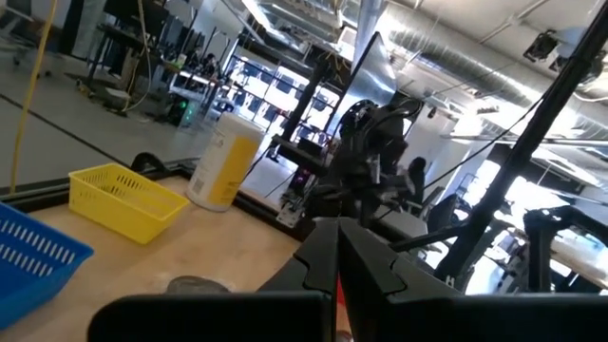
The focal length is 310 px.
fingertip move to the grey disc seen at 188,284 (cm): 18 left, then 24 down, then 25 forward
